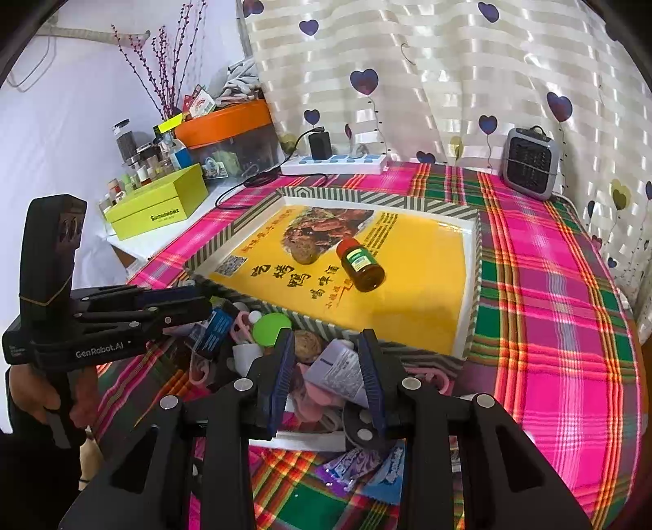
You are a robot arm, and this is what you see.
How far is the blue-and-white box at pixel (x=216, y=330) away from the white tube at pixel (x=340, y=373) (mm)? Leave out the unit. 106
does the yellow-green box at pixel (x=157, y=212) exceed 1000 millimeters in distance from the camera no
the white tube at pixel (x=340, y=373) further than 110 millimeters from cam yes
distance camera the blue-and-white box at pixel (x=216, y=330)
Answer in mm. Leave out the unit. 188
